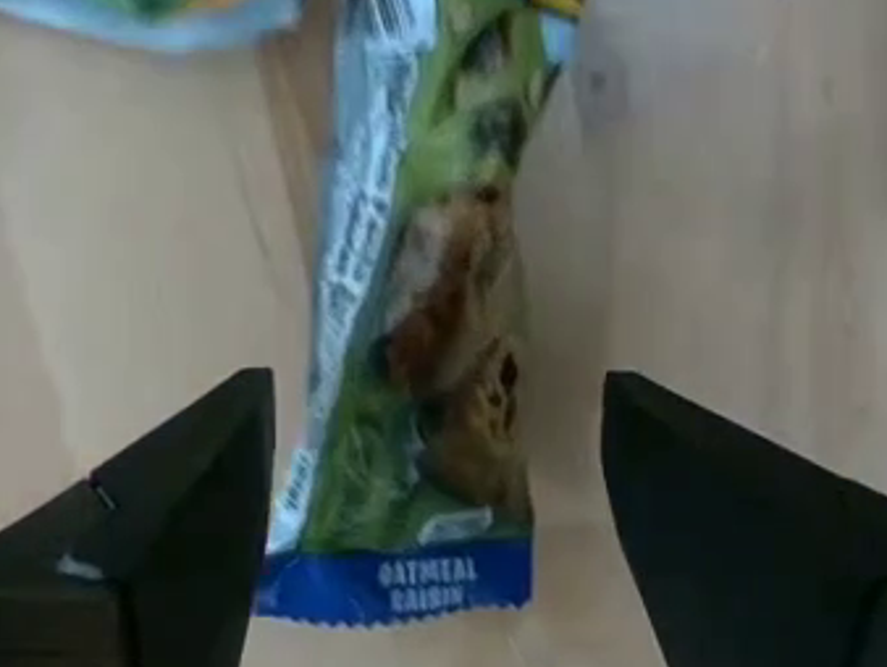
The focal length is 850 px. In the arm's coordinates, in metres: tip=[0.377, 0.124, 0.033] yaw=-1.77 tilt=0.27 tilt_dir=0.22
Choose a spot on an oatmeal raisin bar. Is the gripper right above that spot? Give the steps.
Oatmeal raisin bar: pixel (434, 305)
Spot straight below the gripper: (440, 403)
Offset right in the picture ~ -0.001 m
Offset up in the picture ~ 0.013 m
Picture right, in the arm's axes = (cos(yaw), sin(yaw)) = (cos(-1.77), sin(-1.77)) = (-0.198, -0.980)
Picture up, in the arm's axes = (-sin(yaw), cos(yaw)) = (0.980, -0.198)
Move = offset right * picture right + offset up * picture up = -0.001 * (-0.198, -0.980) + 0.013 * (0.980, -0.198) = (0.013, -0.002) m
New position = tip + move = (0.377, 0.124) + (0.013, -0.002) = (0.390, 0.122) m
Length of the move = sqrt(0.013**2 + (-0.002)**2) = 0.013 m
Lined up (within 0.02 m)? 0.013 < 0.02, so yes
